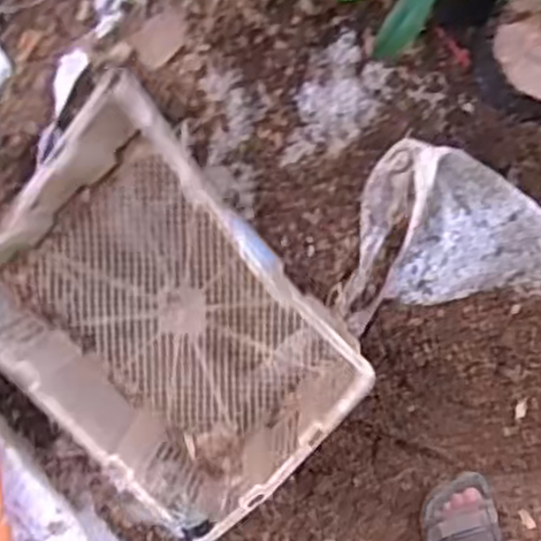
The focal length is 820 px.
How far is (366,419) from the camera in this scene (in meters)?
1.195

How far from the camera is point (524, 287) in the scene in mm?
1178

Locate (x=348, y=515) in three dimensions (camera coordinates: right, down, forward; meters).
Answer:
(0.121, 0.382, 1.241)

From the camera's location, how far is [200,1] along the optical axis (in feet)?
3.928

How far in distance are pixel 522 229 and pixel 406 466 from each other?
38.8 cm

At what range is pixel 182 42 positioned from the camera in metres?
1.190

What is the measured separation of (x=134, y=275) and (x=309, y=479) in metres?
0.400

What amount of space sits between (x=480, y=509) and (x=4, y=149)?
2.773 feet

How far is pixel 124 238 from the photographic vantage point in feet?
3.930

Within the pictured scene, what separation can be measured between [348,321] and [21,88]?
0.543 metres

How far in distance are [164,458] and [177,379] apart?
118 millimetres

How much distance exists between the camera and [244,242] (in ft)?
3.375

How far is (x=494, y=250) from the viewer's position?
116.1 centimetres

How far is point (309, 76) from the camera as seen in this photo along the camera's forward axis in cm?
120.3

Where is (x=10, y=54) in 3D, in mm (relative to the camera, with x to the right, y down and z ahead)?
(-345, -284, 1191)

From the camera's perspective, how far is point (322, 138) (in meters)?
1.211

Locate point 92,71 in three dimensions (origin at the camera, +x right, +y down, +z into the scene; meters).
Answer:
(-0.238, -0.265, 1.191)

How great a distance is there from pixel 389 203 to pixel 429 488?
433 mm
